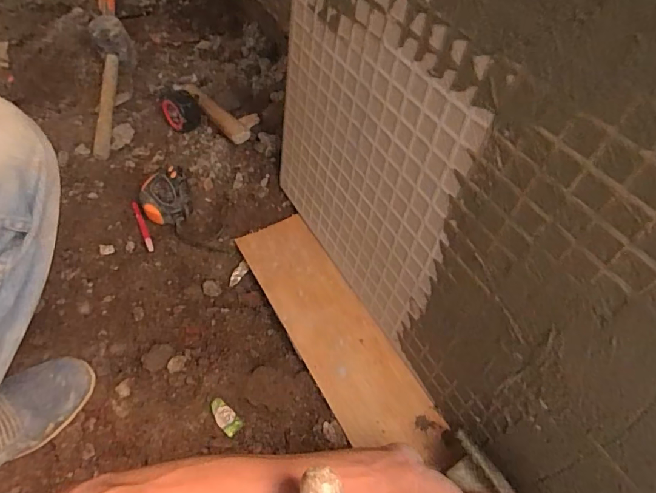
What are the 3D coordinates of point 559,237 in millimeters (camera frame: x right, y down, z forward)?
(165, -6, 308)

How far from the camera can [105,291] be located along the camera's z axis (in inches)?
25.50

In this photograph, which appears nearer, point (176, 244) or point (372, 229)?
point (372, 229)

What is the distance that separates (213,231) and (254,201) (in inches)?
3.37

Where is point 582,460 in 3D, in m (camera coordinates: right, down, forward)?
(0.209, 0.176, 0.356)

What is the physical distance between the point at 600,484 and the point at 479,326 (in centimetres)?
15.1

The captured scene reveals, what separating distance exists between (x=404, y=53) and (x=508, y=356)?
0.28 meters

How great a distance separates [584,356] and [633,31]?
21.5 cm

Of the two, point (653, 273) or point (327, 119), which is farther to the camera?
point (327, 119)

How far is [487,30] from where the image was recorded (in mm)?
302

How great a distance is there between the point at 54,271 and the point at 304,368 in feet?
1.32

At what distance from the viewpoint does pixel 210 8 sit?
108.0 cm

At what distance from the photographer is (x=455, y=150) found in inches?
14.47

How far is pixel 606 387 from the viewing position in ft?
1.03

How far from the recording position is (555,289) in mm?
324

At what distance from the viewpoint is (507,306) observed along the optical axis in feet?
1.22

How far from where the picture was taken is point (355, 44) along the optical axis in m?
0.44

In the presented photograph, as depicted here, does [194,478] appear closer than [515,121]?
No

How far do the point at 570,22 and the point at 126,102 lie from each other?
0.86m

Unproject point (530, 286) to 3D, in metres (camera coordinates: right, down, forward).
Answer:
(0.160, 0.031, 0.343)

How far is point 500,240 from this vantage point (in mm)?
358

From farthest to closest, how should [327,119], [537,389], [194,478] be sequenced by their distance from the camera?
1. [327,119]
2. [537,389]
3. [194,478]

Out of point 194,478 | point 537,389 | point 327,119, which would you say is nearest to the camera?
point 194,478
